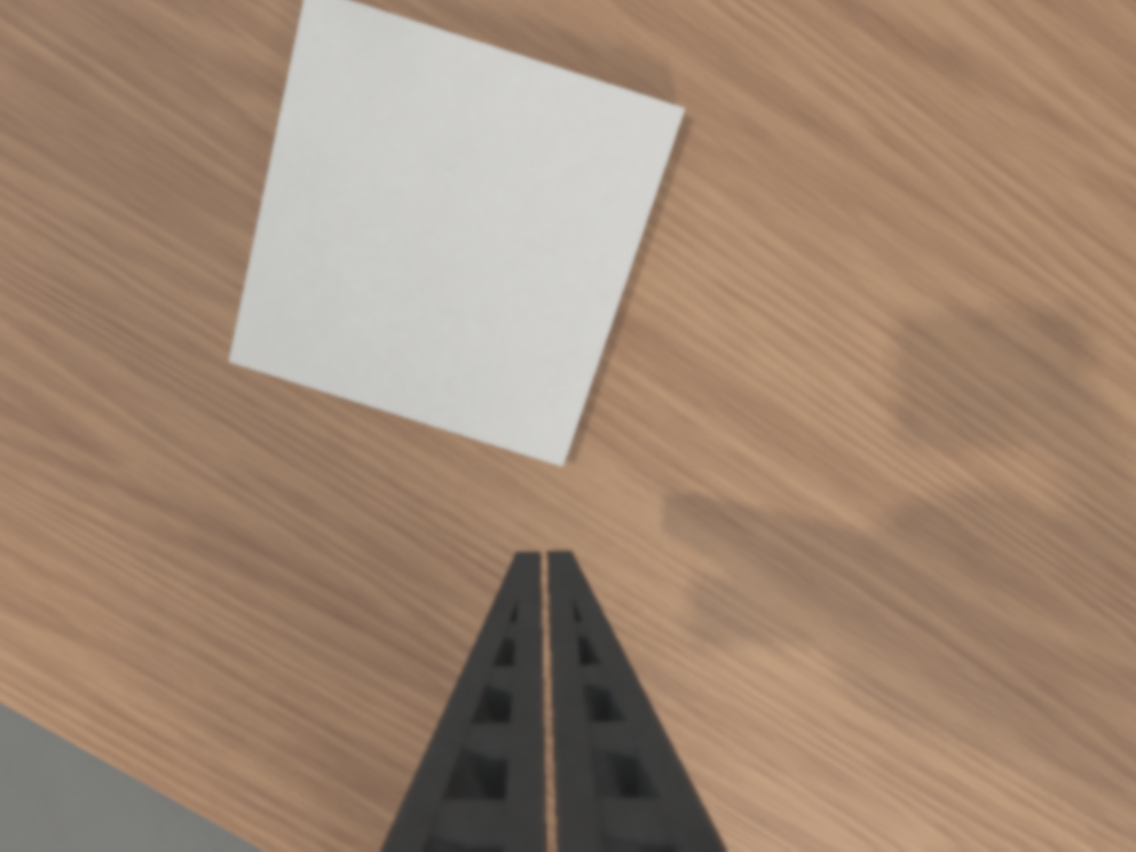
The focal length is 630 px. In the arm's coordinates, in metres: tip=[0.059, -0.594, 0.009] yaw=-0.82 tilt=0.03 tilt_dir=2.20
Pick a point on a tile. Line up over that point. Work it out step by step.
Tile: at (446, 226)
Spot straight below the gripper: (549, 462)
Gap right in the picture ~ -0.023 m
Gap up in the picture ~ 0.061 m
Picture right, in the arm's axes = (cos(yaw), sin(yaw)) = (cos(-0.82), sin(-0.82)) = (0.682, -0.731)
Picture up, in the arm's axes = (-sin(yaw), cos(yaw)) = (0.731, 0.682)
Move = gap right * picture right + gap up * picture up = -0.023 * (0.682, -0.731) + 0.061 * (0.731, 0.682) = (0.029, 0.058) m
New position = tip + move = (0.059, -0.594) + (0.029, 0.058) = (0.088, -0.536) m
Length of the move = sqrt(0.029**2 + 0.058**2) = 0.065 m
Lined up before moving (within 0.02 m)? 0.065 >= 0.02, so no
